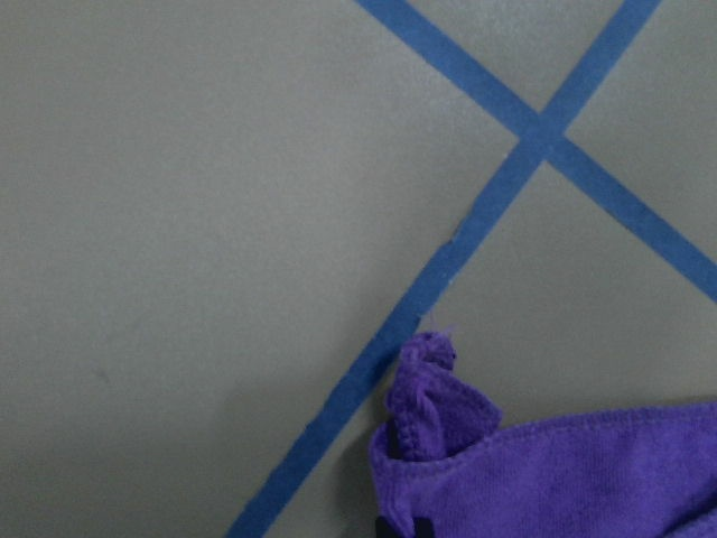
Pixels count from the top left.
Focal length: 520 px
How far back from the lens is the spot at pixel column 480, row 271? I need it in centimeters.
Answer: Depth: 16.4 centimetres.
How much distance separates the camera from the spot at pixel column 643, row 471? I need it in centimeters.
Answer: Estimated at 16.8 centimetres.
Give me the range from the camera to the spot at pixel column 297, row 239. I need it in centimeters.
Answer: 15.6 centimetres.
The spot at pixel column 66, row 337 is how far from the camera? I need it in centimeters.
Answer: Depth: 15.1 centimetres.
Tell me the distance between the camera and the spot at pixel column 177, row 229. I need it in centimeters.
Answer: I'd estimate 15.4 centimetres.
